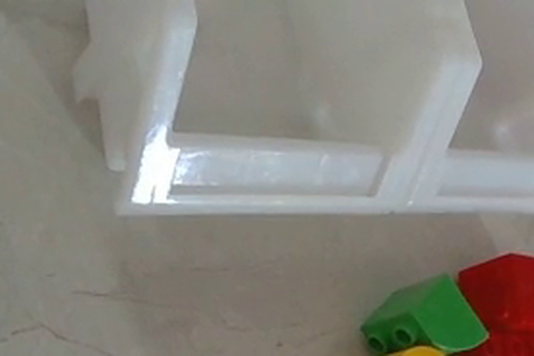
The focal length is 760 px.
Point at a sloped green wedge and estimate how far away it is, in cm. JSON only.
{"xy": [424, 314], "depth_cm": 29.4}
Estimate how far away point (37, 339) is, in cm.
24.3
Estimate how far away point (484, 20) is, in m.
0.407
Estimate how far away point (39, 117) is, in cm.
27.1
